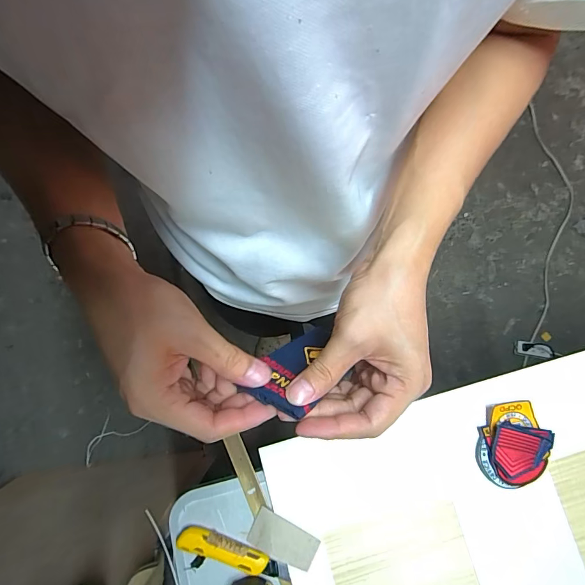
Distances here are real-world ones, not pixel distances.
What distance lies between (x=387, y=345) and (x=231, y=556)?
465 mm

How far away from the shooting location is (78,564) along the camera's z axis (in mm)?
746

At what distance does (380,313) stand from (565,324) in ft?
4.473

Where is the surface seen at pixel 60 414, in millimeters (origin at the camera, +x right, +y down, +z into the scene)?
(-750, 406, 1329)

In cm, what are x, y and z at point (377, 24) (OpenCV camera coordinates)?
(4.2, -12.8, 20.2)

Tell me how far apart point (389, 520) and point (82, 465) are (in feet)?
3.512

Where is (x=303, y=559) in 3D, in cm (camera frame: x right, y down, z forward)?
(1.5, 37.5, 52.5)

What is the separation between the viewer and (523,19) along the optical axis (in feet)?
0.895

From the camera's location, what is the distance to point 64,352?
1400 mm

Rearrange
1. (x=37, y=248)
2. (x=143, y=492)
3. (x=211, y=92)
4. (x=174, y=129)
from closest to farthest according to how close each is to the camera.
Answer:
1. (x=211, y=92)
2. (x=174, y=129)
3. (x=143, y=492)
4. (x=37, y=248)

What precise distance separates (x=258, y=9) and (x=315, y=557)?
23.72 inches

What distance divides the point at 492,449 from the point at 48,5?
2.093ft

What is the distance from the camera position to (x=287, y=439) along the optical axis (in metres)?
0.593

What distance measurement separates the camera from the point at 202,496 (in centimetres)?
57.7

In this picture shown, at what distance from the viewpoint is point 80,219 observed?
266mm

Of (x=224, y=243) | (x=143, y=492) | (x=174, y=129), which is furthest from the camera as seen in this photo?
(x=143, y=492)

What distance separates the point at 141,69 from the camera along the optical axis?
223 mm

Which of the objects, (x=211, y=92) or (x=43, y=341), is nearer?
(x=211, y=92)

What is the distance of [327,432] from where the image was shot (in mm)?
242

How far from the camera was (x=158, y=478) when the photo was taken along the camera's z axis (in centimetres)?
109.7

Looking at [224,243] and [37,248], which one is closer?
[224,243]

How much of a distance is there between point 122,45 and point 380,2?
0.405 feet

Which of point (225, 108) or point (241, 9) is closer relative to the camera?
point (241, 9)
